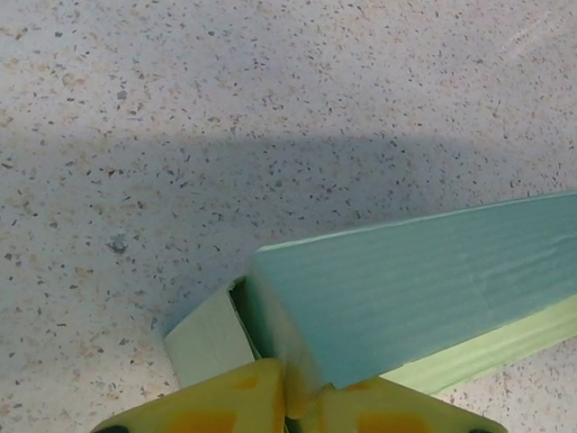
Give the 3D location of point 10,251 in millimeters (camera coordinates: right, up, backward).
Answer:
(-108, -14, -170)

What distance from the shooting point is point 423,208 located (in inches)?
10.26

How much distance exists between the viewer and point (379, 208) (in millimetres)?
248

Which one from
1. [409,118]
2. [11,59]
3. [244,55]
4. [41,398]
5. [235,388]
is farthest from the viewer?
[409,118]

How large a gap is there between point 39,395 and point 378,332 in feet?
0.45

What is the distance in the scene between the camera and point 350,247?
4.28 inches

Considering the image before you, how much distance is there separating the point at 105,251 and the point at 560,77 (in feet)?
1.24

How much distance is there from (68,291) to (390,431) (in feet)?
0.48

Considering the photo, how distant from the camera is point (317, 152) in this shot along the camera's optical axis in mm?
242

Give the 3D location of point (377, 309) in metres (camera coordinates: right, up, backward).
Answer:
(0.019, -0.020, -0.095)

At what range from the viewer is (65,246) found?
7.02 inches

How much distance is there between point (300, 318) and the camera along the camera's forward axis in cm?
8.8

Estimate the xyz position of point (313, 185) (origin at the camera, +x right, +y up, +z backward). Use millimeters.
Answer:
(13, 17, -235)

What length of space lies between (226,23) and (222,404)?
221 millimetres

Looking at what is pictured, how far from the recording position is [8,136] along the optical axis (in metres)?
0.18

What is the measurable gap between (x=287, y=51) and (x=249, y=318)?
192mm

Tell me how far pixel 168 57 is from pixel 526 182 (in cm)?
25.1

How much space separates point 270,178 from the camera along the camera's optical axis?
0.740 ft

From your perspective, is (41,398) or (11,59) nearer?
(41,398)

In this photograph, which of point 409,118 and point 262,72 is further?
point 409,118

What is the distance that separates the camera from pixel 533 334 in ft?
0.44

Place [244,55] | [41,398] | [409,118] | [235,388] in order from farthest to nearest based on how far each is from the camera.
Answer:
[409,118]
[244,55]
[41,398]
[235,388]
